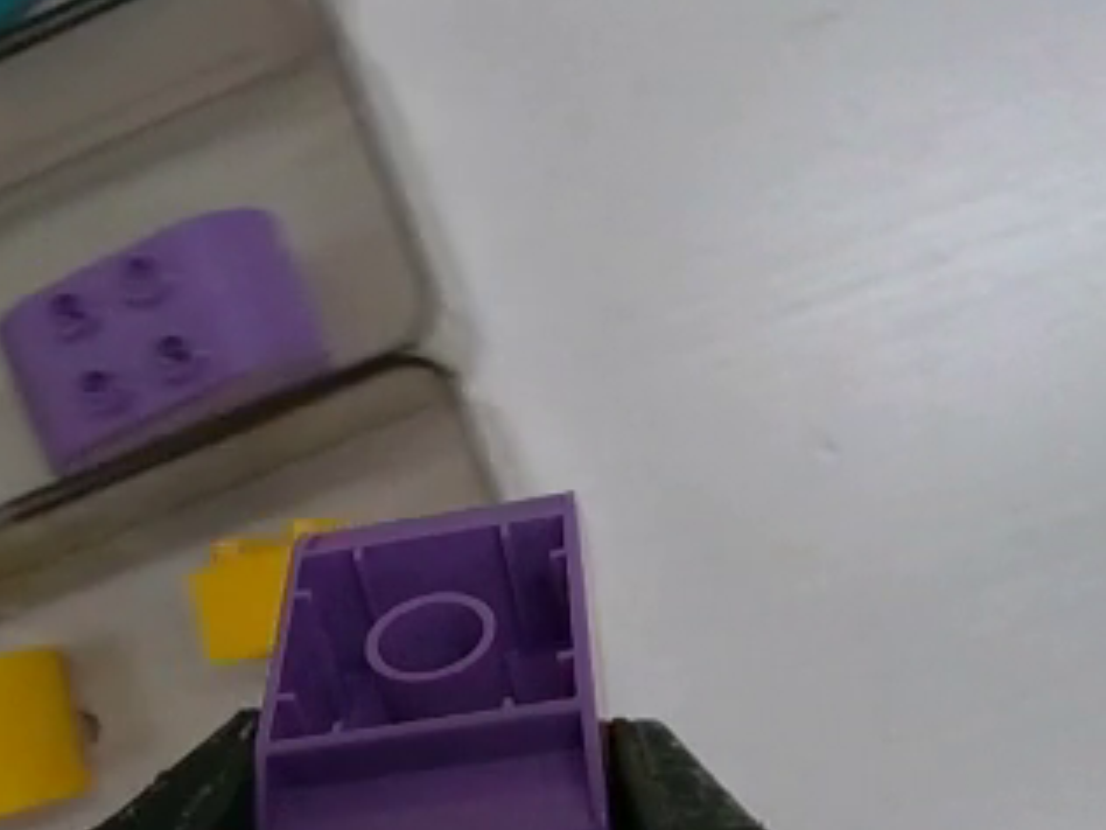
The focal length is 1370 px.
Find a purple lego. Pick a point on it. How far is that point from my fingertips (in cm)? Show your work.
Where the fingertips would meet: at (446, 743), depth ≈ 14.9 cm
Purple lego: at (432, 765), depth ≈ 12.4 cm
Ahead = object depth − fingertip depth = 12.4 − 14.9 = -2.5 cm
Right of the fingertips ≈ 0.0 cm
Down from the fingertips ≈ -0.1 cm
Straight-line distance = √(ahead² + right² + down²) = √((-2.5)² + 0.0² + (-0.1)²) = 2.5 cm
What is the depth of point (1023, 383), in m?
0.282
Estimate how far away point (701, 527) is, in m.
0.291
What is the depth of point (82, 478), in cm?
24.4
